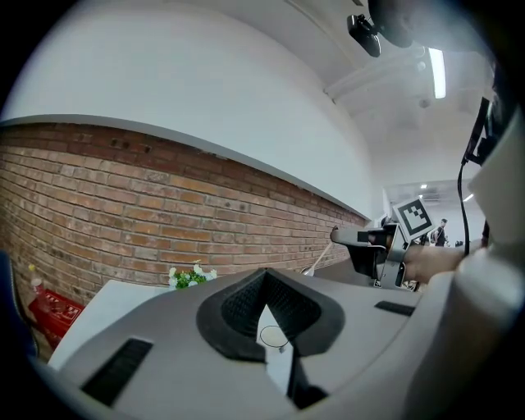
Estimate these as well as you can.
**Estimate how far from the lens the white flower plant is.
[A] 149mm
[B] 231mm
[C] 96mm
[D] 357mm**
D

